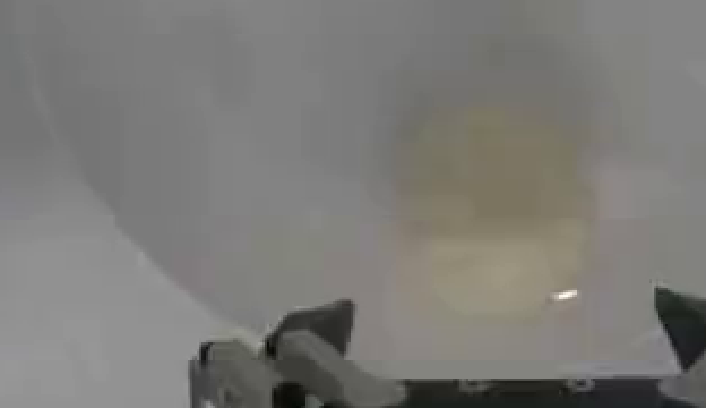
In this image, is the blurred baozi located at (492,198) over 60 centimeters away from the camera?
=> nope
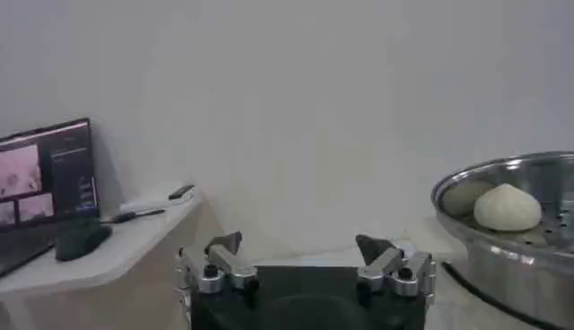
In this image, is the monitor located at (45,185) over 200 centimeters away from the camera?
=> nope
